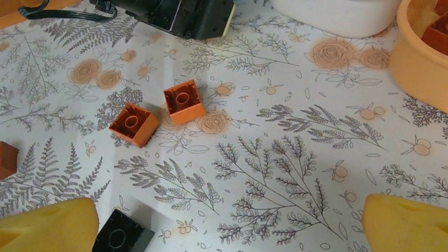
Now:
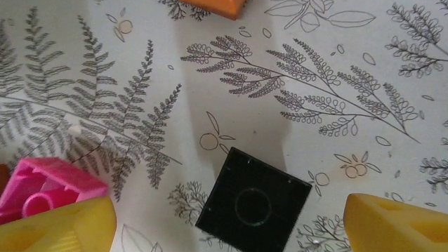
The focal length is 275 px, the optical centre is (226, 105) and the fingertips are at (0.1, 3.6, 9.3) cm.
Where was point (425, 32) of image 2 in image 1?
[231, 157]
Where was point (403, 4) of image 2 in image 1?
[223, 143]
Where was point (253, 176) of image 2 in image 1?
[121, 223]
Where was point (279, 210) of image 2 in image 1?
[127, 241]
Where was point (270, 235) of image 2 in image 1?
out of view
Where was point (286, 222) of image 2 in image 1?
[129, 246]
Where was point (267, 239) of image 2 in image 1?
out of view
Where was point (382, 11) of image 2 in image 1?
[213, 146]
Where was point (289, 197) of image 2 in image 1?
[134, 234]
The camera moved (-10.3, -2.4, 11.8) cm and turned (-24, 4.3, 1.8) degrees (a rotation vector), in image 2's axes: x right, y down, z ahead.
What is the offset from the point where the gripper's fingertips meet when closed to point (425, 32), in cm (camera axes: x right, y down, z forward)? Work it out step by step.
In image 1: (231, 157)
Lens distortion: small
With the camera's turn undone = (231, 157) rotated by (24, -4.3, -1.8) degrees = (210, 40)
Shift in x = 210 - 425 = -215 px
Pixels from centre = 210 - 226 = -16 px
Depth = (focal length × move right - pixels from centre × move ahead) / shift = (275 × (-10.3) - (-16) × 11.8) / (-215) = (-2832.5 - (-188.8)) / (-215) = -2643.7 / (-215) = 12.3 cm
Right of the camera = (x - centre x) × depth / focal length = (425 - 226) × 12.3 / 275 = 8.9 cm
Down from the camera = (y - centre y) × depth / focal length = (32 - 105) × 12.3 / 275 = -3.3 cm
Offset = (right, down, depth) - fingertips = (8.9, -3.3, 12.3) - (0.1, 3.6, 9.3) = (8.8, -6.9, 3.0) cm
Between the fingers? no
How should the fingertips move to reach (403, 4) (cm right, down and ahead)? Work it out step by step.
In image 1: (223, 143)
Lens distortion: small
With the camera's turn undone = (223, 143) rotated by (24, -4.3, -1.8) degrees = (201, 26)
Shift in x = 201 - 403 = -202 px
Pixels from centre = 201 - 226 = -25 px
Depth = (focal length × move right - pixels from centre × move ahead) / shift = (275 × (-10.3) - (-25) × 11.8) / (-202) = (-2832.5 - (-295)) / (-202) = -2537.5 / (-202) = 12.6 cm
Right of the camera = (x - centre x) × depth / focal length = (403 - 226) × 12.6 / 275 = 8.1 cm
Down from the camera = (y - centre y) × depth / focal length = (4 - 105) × 12.6 / 275 = -4.6 cm
Offset = (right, down, depth) - fingertips = (8.1, -4.6, 12.6) - (0.1, 3.6, 9.3) = (8.0, -8.2, 3.3) cm
Between the fingers? no
